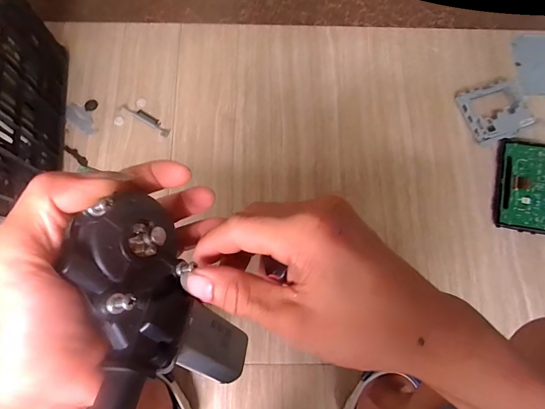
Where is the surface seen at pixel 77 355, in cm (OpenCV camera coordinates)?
(-9.4, 7.3, 16.3)

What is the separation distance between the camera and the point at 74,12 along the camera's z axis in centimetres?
86.7

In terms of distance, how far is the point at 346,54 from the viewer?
0.836m

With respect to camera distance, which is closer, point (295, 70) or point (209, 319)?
point (209, 319)

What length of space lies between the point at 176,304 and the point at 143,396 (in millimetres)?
416

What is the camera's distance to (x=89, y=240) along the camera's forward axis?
168 millimetres

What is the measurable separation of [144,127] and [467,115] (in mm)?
731

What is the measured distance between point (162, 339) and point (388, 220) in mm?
606

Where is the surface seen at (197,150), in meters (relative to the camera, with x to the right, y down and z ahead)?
(-0.168, -0.122, 0.766)

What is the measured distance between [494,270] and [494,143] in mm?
273

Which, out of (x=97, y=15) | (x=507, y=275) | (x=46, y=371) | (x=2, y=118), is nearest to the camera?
(x=46, y=371)

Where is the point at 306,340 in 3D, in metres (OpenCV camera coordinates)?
(0.016, 0.065, 0.162)

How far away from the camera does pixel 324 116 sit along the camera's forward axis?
2.616ft

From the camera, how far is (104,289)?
16.9 cm

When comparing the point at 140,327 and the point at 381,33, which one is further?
the point at 381,33

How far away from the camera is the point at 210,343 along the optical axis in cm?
21.4

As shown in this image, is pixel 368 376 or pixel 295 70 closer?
pixel 368 376

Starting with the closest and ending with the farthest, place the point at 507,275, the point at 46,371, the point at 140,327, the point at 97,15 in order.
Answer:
the point at 46,371, the point at 140,327, the point at 507,275, the point at 97,15

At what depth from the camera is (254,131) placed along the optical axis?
0.788 meters

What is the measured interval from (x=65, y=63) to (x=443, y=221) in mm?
927

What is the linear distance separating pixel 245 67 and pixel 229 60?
0.150 ft

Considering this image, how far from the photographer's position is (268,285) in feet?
0.581

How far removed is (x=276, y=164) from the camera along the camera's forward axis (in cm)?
78.2
